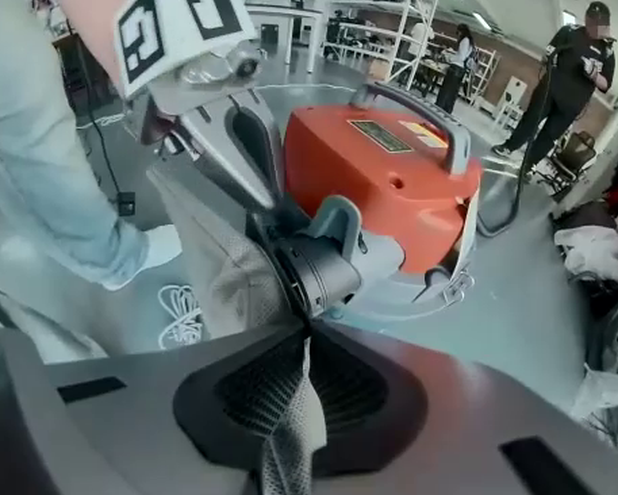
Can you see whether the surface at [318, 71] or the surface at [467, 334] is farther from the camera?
the surface at [318, 71]
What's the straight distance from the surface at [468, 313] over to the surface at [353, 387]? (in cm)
70.4 centimetres
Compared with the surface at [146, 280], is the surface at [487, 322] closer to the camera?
no
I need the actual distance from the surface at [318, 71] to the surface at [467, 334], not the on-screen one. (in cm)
291.1 centimetres
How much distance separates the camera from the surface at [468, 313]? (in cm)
55.7 centimetres
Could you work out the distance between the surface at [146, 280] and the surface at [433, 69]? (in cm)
429.1 centimetres
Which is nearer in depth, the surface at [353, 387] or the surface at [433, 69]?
the surface at [353, 387]
